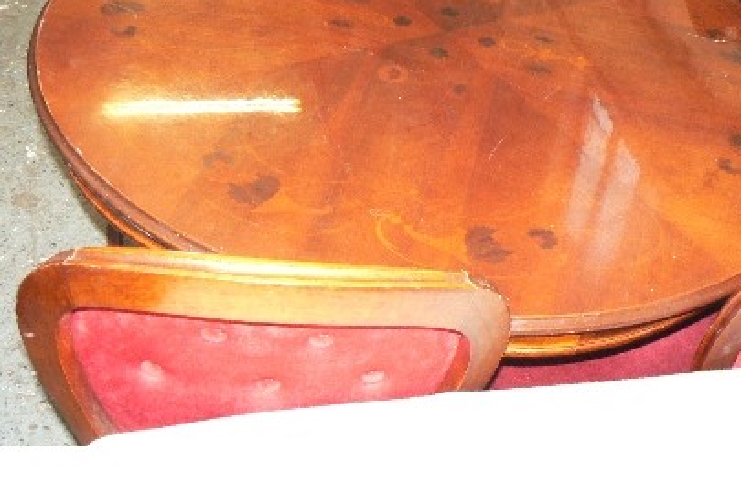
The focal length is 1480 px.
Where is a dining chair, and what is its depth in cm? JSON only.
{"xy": [244, 335], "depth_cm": 150.3}
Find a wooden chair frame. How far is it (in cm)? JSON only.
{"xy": [244, 306], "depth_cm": 140.6}
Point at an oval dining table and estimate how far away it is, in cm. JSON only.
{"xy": [436, 103], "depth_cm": 202.5}
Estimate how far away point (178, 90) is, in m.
1.95
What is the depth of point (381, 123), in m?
1.96
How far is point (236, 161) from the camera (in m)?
1.84
